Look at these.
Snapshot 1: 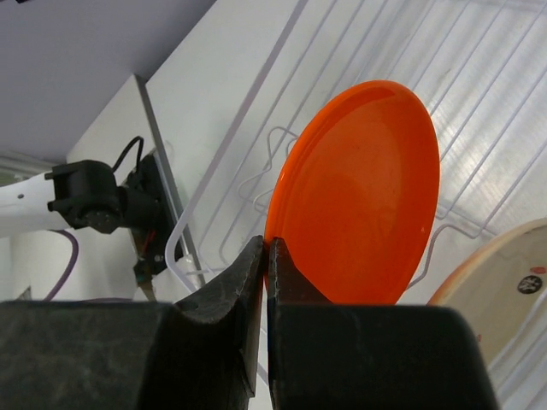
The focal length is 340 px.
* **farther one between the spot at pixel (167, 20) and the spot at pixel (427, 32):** The spot at pixel (167, 20).
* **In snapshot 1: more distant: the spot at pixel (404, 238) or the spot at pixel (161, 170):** The spot at pixel (161, 170).
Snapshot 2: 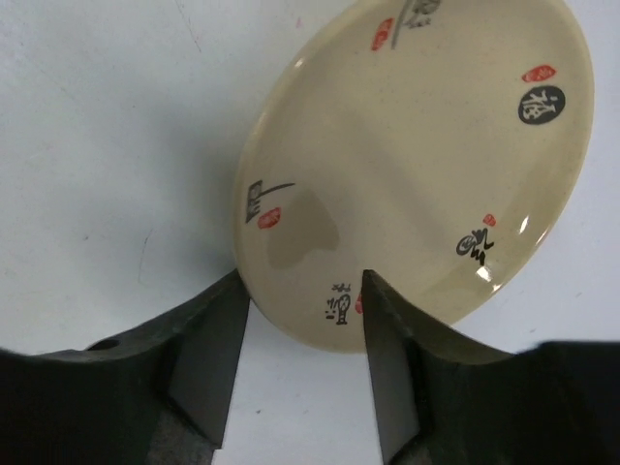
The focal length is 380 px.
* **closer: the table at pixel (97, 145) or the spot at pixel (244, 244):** The table at pixel (97, 145).
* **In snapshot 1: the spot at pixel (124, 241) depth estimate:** 591 millimetres.
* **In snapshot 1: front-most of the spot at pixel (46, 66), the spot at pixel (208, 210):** The spot at pixel (208, 210).
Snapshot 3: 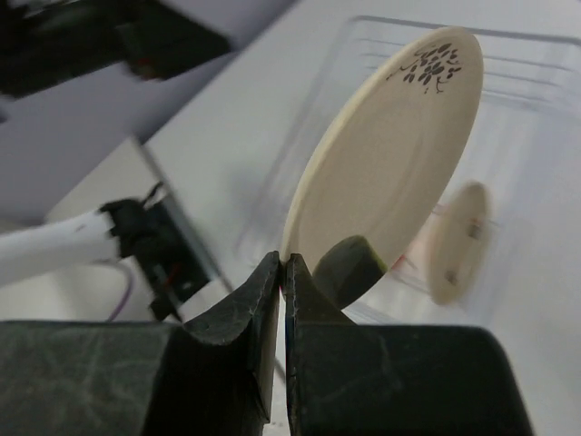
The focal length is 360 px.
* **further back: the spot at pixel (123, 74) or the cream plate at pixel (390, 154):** The spot at pixel (123, 74).
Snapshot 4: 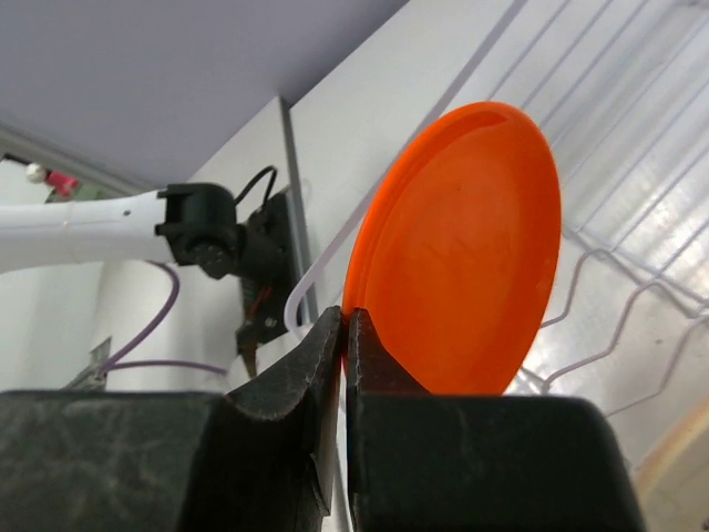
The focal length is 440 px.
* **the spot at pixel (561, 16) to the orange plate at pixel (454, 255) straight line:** 337 millimetres.
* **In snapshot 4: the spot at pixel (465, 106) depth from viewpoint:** 157 millimetres.
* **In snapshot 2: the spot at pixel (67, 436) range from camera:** 48 millimetres.
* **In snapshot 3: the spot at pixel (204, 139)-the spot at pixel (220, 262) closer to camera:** The spot at pixel (220, 262).
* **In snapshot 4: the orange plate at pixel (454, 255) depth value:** 184 millimetres.
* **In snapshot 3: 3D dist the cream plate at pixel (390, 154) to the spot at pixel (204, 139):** 586 millimetres.
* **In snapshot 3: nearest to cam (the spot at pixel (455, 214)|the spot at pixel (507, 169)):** The spot at pixel (455, 214).
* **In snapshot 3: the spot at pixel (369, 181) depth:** 181 millimetres.
